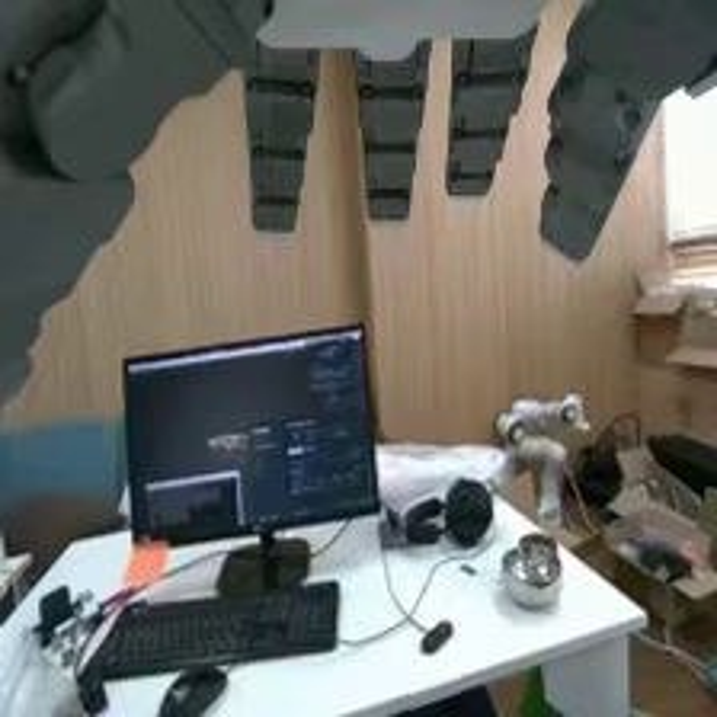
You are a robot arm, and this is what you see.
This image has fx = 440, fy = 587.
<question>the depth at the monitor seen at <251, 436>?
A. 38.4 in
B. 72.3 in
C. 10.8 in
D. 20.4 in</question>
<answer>A</answer>
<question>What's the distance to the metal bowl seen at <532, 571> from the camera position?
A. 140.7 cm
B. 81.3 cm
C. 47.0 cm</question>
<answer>B</answer>
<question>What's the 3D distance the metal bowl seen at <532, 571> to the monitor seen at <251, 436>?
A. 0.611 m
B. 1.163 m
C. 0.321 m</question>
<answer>A</answer>
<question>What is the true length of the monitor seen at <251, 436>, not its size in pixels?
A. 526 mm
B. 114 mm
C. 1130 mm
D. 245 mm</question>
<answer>A</answer>
